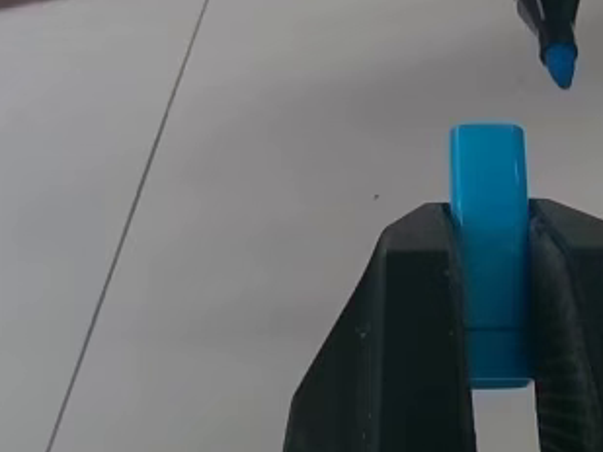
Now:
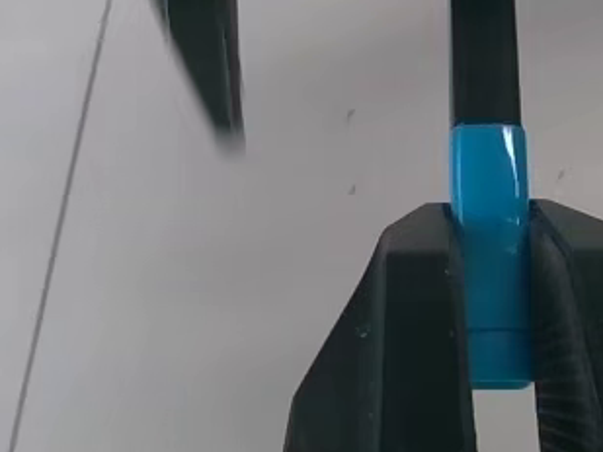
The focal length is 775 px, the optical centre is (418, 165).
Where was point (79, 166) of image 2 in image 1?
[133, 222]
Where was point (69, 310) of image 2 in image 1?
[111, 344]
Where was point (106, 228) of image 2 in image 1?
[152, 276]
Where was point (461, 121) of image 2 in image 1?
moved
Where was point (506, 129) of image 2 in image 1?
moved
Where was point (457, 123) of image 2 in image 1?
moved
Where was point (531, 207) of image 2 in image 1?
on the gripper
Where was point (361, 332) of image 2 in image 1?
on the gripper
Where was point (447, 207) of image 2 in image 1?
on the gripper
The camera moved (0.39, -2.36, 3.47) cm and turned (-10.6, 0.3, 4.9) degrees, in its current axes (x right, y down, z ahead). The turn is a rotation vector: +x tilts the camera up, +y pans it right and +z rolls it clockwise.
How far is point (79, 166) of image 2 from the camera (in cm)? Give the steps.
In image 1: (133, 222)
Lens distortion: small
Without the rotation = (133, 222) rotated by (10.6, -0.3, -4.9) degrees = (128, 103)
Parallax in y = 103 − 166 = -63 px
Pixels from centre = 103 − 165 = -62 px
Depth = (focal length × move down − pixels from centre × move ahead) ÷ parallax = (775 × (-2.36) − (-62) × 3.47) ÷ (-63) = (-1829 − (-215.14)) ÷ (-63) = -1613.86 ÷ (-63) = 25.6 cm
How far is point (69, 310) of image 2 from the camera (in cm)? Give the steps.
In image 1: (111, 344)
Lens distortion: small
Without the rotation = (111, 344) rotated by (10.6, -0.3, -4.9) degrees = (125, 223)
Parallax in y = 223 − 310 = -87 px
Pixels from centre = 223 − 165 = 58 px
Depth = (focal length × move down − pixels from centre × move ahead) ÷ parallax = (775 × (-2.36) − 58 × 3.47) ÷ (-87) = (-1829 − 201.26) ÷ (-87) = -2030.26 ÷ (-87) = 23.3 cm
